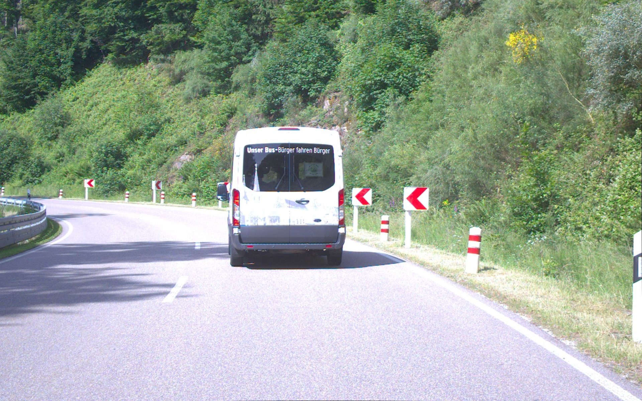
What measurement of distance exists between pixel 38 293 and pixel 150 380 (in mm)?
7538

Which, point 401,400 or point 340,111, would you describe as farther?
point 340,111

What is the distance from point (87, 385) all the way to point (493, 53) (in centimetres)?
4024

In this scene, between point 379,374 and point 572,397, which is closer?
point 572,397

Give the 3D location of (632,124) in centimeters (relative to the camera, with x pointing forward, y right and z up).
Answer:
(2502, 685, 155)

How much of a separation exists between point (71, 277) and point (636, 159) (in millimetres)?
11138

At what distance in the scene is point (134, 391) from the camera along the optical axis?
329 inches

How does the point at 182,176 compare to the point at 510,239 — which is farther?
the point at 182,176

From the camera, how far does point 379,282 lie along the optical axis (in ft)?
56.7

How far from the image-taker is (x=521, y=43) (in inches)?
1550

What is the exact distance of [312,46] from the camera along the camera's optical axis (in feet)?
231

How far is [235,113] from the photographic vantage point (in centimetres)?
7864

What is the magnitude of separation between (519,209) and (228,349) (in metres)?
18.5

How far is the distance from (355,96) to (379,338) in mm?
55595

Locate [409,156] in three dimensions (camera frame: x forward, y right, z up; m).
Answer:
(42.89, 3.40, 1.50)

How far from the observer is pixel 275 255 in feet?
65.9

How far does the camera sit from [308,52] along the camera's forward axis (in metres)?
70.5

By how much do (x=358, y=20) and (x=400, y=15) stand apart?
11507 mm

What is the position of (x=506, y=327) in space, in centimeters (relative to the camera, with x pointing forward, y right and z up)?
(1206, 198, -138)

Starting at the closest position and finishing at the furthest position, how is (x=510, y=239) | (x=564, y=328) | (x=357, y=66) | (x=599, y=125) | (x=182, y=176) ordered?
1. (x=564, y=328)
2. (x=510, y=239)
3. (x=599, y=125)
4. (x=357, y=66)
5. (x=182, y=176)

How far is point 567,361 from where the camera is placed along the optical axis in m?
9.80

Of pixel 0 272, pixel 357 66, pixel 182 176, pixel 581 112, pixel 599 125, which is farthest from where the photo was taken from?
pixel 182 176

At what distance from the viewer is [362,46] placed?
233ft
